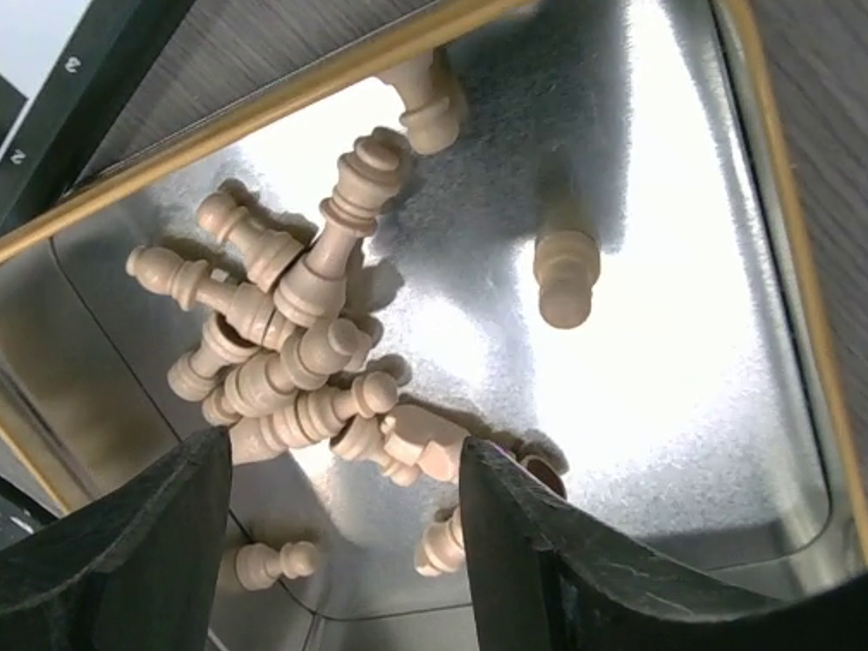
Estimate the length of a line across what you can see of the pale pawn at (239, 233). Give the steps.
Actual size: about 2.7 cm
Edges: (201, 203), (284, 269)
Size in the image = sqrt((284 - 201)^2 + (269 - 203)^2) = 106 px
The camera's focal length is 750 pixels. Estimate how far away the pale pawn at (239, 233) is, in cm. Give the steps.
Depth = focal length * actual size / size in the image = 750 * 2.7 / 106 = 19.1 cm
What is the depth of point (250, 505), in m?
0.259
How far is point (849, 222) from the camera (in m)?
0.170
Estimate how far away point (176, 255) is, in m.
0.203
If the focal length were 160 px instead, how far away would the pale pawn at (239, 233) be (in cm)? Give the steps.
Depth = focal length * actual size / size in the image = 160 * 2.7 / 106 = 4.1 cm
